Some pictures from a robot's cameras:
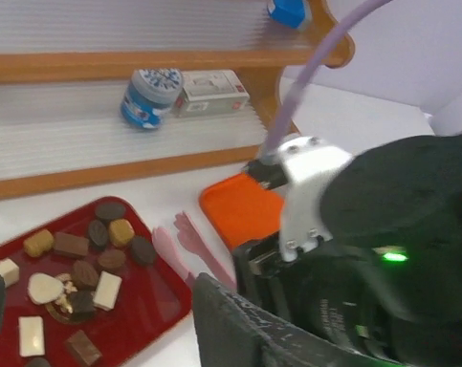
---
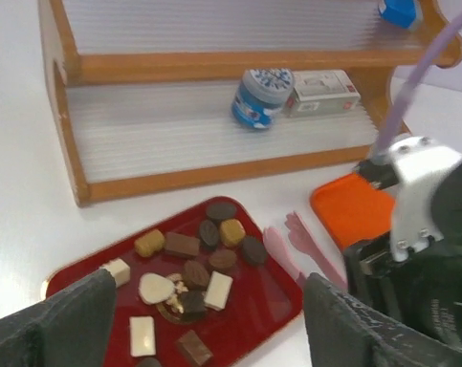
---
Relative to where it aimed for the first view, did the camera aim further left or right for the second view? Left.
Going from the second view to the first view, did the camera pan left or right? Right.
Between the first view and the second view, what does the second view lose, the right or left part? Right.
